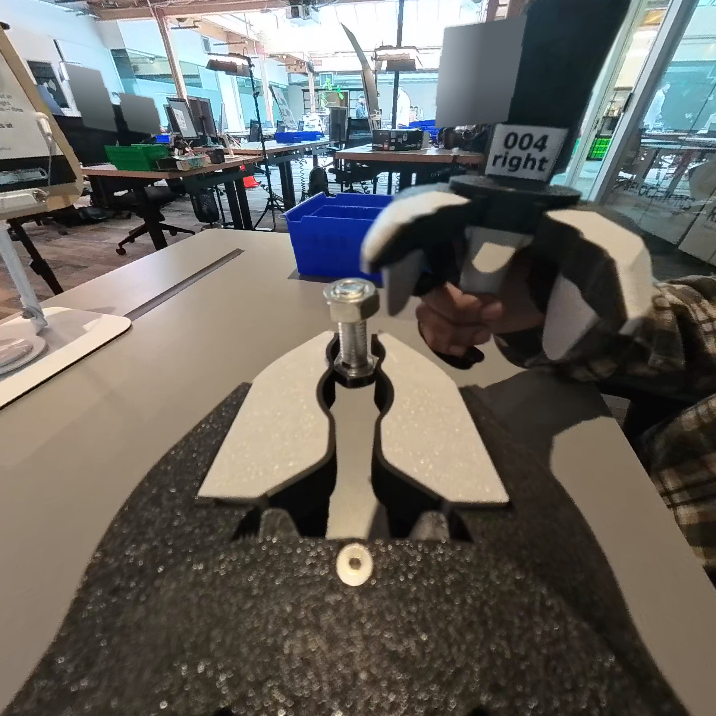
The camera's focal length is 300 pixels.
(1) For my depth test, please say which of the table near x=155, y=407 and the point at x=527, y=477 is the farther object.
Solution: The table near x=155, y=407.
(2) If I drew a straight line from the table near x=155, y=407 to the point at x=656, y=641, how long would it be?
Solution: ~391 millimeters.
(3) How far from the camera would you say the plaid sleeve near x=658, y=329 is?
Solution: ~255 millimeters.
